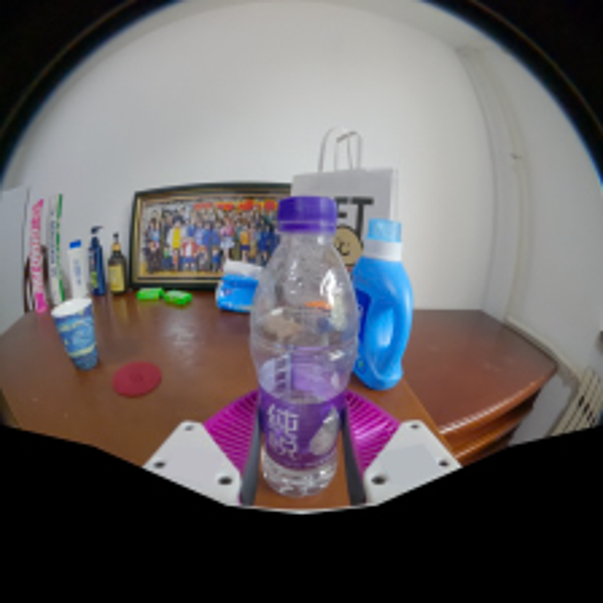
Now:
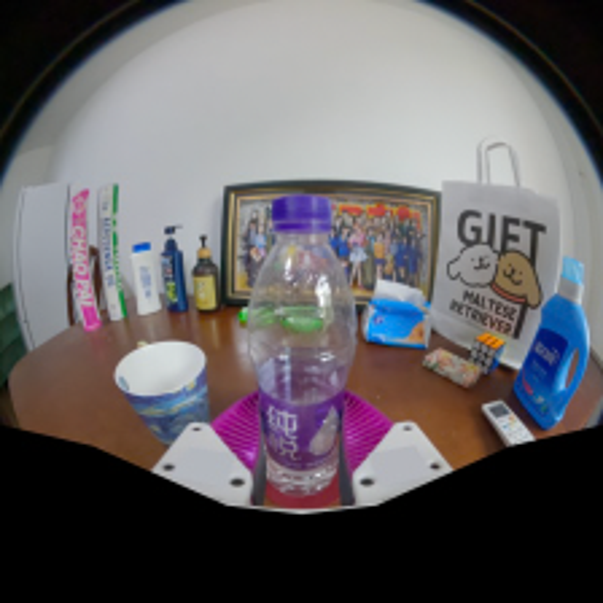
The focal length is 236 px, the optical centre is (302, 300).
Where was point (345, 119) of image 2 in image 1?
[233, 129]
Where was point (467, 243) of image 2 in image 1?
hidden
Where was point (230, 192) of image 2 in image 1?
[137, 197]
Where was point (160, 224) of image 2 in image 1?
[87, 225]
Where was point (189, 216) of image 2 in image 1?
[111, 217]
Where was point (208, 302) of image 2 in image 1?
[118, 286]
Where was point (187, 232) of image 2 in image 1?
[105, 231]
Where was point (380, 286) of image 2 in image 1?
[228, 265]
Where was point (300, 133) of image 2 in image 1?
[195, 144]
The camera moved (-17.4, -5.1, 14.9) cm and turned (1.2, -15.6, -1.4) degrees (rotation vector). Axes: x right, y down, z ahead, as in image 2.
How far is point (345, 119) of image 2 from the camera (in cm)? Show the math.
Match in image 1: (233, 129)
Lens distortion: too large to triangulate
Depth ≈ 53.8 cm
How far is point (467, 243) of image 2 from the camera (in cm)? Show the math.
Match in image 1: hidden, so can't triangulate
Depth ≈ 38.6 cm
